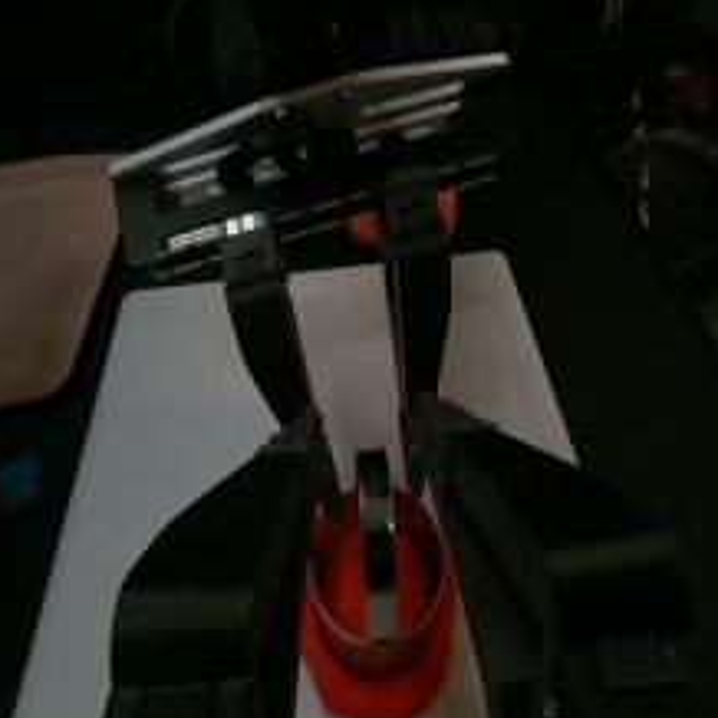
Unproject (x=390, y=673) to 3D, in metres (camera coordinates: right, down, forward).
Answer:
(0.012, 0.089, 0.194)

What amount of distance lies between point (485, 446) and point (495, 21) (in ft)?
1.577

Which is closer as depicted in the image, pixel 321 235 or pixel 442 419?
pixel 442 419

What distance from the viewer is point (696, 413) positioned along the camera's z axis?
0.270 m

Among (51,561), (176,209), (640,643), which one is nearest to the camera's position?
(640,643)

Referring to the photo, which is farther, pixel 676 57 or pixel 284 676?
pixel 676 57

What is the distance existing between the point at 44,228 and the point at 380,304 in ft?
0.858

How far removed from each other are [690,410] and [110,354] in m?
0.330

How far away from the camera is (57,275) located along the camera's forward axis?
0.353 meters

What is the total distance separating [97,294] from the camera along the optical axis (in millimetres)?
333

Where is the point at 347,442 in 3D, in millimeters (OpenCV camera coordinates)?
(-6, 33, 269)

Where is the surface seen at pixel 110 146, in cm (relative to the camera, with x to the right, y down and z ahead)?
(-21.6, -13.9, 44.3)

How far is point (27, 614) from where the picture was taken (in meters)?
0.229

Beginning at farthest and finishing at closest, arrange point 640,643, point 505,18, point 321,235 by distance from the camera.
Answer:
point 505,18 > point 321,235 > point 640,643

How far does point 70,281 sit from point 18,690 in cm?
20.5

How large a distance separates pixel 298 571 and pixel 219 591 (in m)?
0.043

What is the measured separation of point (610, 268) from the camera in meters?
0.333

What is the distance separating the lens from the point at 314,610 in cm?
19.6

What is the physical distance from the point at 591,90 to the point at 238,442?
409 mm

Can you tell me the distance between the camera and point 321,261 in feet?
1.138

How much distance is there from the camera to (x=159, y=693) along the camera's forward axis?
2.75 inches

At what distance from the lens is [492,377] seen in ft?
0.947

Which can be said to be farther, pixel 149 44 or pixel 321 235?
pixel 149 44
